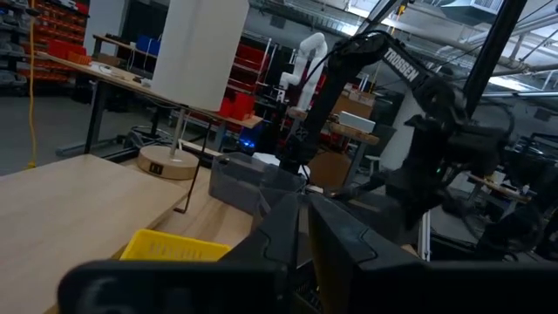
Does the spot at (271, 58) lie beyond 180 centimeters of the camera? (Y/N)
Y
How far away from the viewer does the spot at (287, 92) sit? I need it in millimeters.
I'd estimate 2678 millimeters.
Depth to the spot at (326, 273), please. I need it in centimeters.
Its depth is about 8.2 centimeters.
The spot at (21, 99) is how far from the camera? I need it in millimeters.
It's about 3191 millimeters away.
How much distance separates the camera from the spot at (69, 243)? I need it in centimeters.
Somewhere near 28.4 centimeters.
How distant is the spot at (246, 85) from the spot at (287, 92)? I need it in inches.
I get 44.2 inches.
